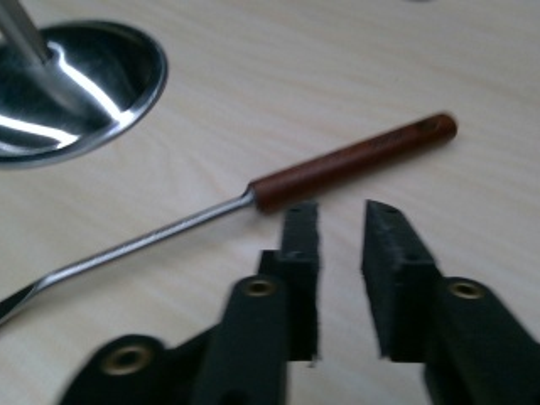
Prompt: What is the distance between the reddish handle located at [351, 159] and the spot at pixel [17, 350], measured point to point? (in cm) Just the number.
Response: 18

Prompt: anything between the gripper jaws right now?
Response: no, they're empty

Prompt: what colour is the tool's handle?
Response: reddish brown

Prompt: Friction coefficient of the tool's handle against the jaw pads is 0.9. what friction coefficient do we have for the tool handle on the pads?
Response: 0.9

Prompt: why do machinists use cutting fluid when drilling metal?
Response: It cools and lubricates the cut, so the bit lasts longer.

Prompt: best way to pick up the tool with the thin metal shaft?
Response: grip it across the handle

